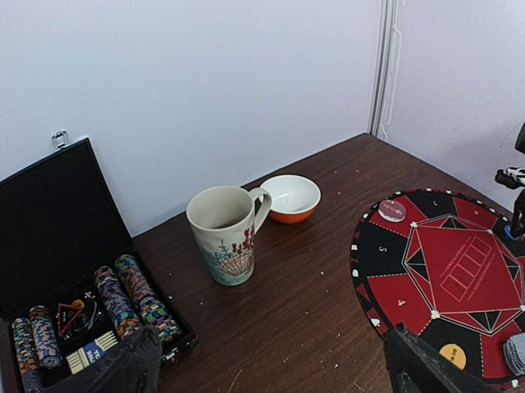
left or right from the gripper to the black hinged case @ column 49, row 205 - left
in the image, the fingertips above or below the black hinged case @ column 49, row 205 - below
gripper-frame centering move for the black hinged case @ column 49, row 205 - 35.1 cm to the left, then 5.6 cm down
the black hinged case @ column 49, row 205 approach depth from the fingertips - 23.8 cm
